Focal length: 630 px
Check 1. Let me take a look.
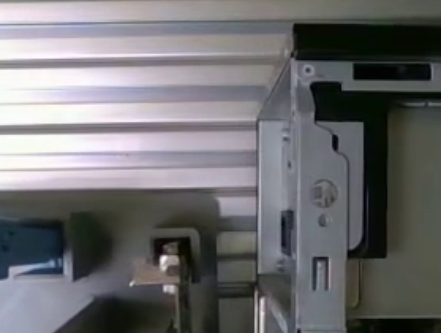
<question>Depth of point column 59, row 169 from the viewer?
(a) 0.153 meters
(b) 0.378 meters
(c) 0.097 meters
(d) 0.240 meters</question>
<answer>(b) 0.378 meters</answer>
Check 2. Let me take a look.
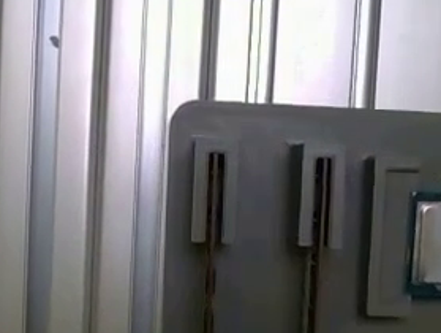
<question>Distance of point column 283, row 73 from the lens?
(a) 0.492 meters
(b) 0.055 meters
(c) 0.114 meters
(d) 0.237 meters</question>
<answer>(d) 0.237 meters</answer>
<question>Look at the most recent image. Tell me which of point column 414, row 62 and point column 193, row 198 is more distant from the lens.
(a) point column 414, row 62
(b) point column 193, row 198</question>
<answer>(a) point column 414, row 62</answer>
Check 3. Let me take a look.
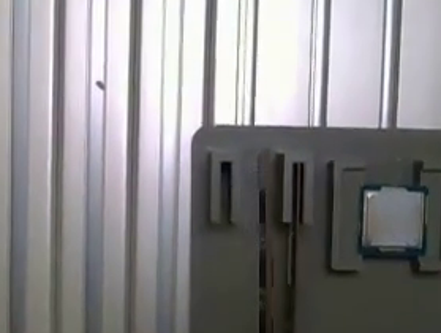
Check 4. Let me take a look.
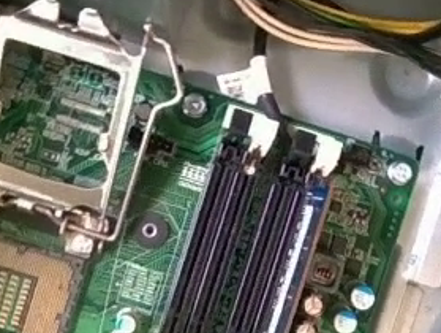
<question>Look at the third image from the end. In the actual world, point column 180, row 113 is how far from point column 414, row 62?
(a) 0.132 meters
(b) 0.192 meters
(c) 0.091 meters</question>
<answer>(c) 0.091 meters</answer>
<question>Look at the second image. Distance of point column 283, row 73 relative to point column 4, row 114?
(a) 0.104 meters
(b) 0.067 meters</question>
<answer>(a) 0.104 meters</answer>
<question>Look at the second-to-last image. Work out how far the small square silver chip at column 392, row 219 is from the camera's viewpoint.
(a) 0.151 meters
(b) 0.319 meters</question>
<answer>(b) 0.319 meters</answer>
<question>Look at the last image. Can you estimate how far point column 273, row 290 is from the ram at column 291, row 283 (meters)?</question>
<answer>0.007 meters</answer>
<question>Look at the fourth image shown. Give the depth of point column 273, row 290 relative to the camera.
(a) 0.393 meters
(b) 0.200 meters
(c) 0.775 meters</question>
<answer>(b) 0.200 meters</answer>
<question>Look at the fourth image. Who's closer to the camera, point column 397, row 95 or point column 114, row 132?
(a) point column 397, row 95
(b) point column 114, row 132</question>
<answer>(b) point column 114, row 132</answer>
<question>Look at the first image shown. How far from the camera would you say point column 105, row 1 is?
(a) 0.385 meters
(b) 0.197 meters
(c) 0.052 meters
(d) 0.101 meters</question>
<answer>(a) 0.385 meters</answer>
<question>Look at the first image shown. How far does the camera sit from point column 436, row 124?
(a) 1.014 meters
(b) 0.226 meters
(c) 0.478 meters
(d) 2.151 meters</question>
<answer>(b) 0.226 meters</answer>
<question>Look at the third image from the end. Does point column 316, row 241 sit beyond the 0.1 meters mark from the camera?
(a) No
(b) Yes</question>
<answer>(b) Yes</answer>
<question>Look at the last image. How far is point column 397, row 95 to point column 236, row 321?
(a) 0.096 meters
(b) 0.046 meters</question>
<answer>(a) 0.096 meters</answer>
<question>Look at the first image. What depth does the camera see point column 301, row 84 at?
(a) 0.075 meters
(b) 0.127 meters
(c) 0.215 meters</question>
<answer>(c) 0.215 meters</answer>
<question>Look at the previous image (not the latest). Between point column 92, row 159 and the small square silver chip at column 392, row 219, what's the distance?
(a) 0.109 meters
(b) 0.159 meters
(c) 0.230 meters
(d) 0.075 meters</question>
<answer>(b) 0.159 meters</answer>
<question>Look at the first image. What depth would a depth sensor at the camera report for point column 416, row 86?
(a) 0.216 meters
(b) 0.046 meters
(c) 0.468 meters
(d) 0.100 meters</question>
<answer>(a) 0.216 meters</answer>
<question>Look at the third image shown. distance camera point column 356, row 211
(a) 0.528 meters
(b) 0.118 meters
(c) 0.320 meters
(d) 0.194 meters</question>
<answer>(c) 0.320 meters</answer>
